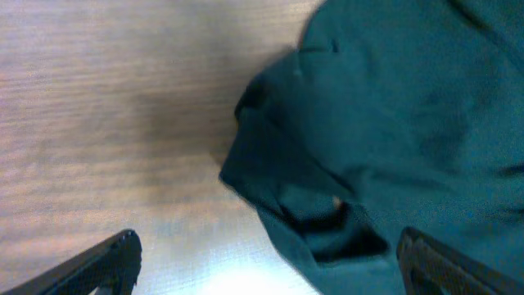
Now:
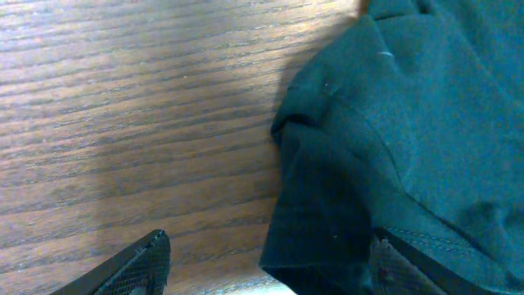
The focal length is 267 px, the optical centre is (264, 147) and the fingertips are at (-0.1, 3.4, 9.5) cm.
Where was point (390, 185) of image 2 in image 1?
[295, 144]
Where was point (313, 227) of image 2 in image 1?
[249, 161]
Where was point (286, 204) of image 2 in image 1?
[237, 146]
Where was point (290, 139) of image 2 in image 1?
[243, 116]
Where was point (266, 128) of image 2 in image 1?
[232, 110]
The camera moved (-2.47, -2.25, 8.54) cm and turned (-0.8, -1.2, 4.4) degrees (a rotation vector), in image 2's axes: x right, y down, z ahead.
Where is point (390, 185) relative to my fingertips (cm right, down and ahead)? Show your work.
In image 1: (295, 144)
Lens distortion: small
Corrected for the turn = (295, 144) rotated by (0.8, 1.2, -4.4) degrees = (300, 138)
Parallax in x = 300 - 390 = -90 px
Pixels from centre = 300 - 264 = 36 px
Depth = (focal length * move right - pixels from centre * move ahead) / parallax = (267 * (-2.47) - 36 * 8.54) / (-90) = (-659.49 - 307.44) / (-90) = -966.93 / (-90) = 10.7 cm
Right of the camera = (x - centre x) * depth / focal length = (390 - 264) * 10.7 / 267 = 5.0 cm
Down from the camera = (y - centre y) * depth / focal length = (185 - 147) * 10.7 / 267 = 1.5 cm
Offset = (right, down, depth) - fingertips = (5.0, 1.5, 10.7) - (-0.1, 3.4, 9.5) = (5.1, -1.9, 1.2) cm
Between the fingers? no
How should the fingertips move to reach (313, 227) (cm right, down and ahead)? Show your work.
In image 1: (249, 161)
Lens distortion: small
Corrected for the turn = (249, 161) rotated by (0.8, 1.2, -4.4) degrees = (256, 158)
Parallax in y = 158 - 227 = -69 px
Pixels from centre = 158 - 147 = 11 px
Depth = (focal length * move down - pixels from centre * move ahead) / parallax = (267 * (-2.25) - 11 * 8.54) / (-69) = (-600.75 - 93.94) / (-69) = -694.69 / (-69) = 10.1 cm
Right of the camera = (x - centre x) * depth / focal length = (313 - 264) * 10.1 / 267 = 1.9 cm
Down from the camera = (y - centre y) * depth / focal length = (227 - 147) * 10.1 / 267 = 3.0 cm
Offset = (right, down, depth) - fingertips = (1.9, 3.0, 10.1) - (-0.1, 3.4, 9.5) = (2.0, -0.4, 0.6) cm
Between the fingers? maybe
